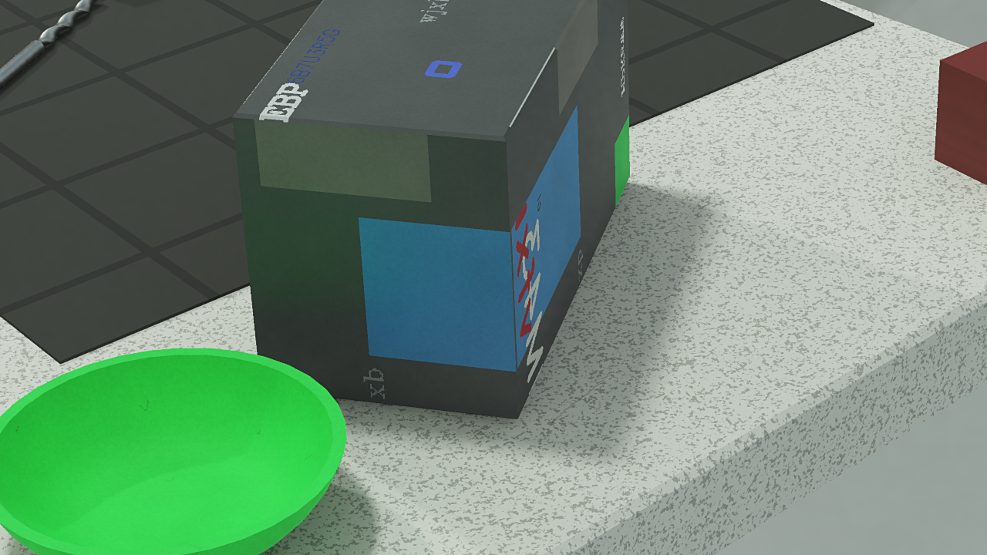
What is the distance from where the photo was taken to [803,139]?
2.293 ft

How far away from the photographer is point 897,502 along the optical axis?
1.775m

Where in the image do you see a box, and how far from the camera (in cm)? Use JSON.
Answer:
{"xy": [432, 192], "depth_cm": 55.5}

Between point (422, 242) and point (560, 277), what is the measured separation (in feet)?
0.190

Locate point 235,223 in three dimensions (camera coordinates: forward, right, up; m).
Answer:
(0.668, -0.069, 0.014)

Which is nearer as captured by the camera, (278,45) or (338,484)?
(338,484)

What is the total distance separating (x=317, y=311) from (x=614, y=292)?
0.289 feet

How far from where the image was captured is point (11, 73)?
748 mm

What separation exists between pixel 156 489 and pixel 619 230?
0.523ft

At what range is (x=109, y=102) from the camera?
28.94 inches

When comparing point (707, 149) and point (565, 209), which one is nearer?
point (565, 209)

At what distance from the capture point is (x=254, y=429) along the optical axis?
569 millimetres

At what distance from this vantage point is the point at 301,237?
22.48 inches

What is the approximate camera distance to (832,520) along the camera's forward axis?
5.771 feet

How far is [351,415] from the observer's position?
58.8 centimetres

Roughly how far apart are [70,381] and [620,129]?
0.173 m

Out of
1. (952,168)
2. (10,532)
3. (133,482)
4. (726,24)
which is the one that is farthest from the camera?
(726,24)

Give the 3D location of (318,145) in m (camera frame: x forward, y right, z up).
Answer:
(0.557, -0.039, 0.030)
